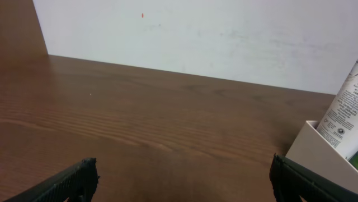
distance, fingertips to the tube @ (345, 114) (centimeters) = 25.0
